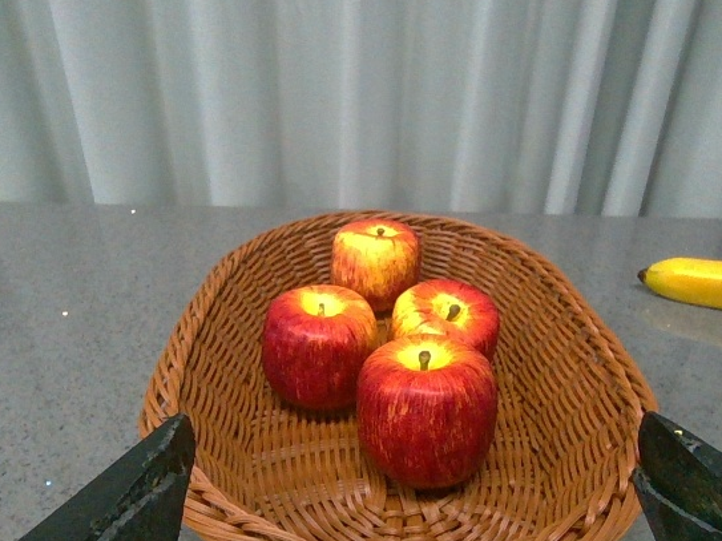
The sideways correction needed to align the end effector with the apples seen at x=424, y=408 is 0.8 inches to the right.
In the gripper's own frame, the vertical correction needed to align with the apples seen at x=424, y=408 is 3.2 inches down.
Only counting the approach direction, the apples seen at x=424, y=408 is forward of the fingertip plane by 3.9 inches.
